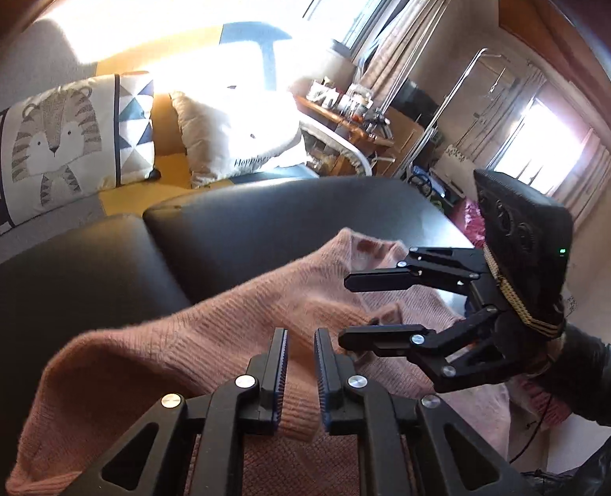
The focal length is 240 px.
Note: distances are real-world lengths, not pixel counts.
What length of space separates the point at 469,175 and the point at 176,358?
3808 mm

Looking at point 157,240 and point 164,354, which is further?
point 157,240

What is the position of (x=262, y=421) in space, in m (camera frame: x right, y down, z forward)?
(-0.013, 0.051, 0.058)

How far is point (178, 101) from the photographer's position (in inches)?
20.98

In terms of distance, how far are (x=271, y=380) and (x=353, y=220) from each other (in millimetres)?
368

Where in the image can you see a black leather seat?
[266,220]

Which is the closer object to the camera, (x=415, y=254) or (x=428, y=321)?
(x=415, y=254)

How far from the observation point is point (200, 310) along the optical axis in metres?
0.154

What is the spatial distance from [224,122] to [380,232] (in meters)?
0.541

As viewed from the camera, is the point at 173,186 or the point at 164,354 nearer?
the point at 164,354

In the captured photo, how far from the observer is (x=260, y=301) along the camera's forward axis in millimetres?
183

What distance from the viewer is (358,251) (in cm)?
32.3

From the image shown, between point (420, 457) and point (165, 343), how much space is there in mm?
139

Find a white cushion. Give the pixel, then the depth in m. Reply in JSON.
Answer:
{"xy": [243, 129], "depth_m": 0.685}

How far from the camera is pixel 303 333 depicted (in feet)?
0.582

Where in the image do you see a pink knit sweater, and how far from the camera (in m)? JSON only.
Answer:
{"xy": [227, 330], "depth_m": 0.154}

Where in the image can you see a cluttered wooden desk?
(345, 117)

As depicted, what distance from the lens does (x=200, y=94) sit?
0.557m

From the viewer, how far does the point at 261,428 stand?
5.7 centimetres

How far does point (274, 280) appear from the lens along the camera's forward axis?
0.675 ft

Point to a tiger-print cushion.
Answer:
[58,141]

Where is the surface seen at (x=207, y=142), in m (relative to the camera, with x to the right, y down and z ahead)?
(-0.272, -0.302, 0.599)
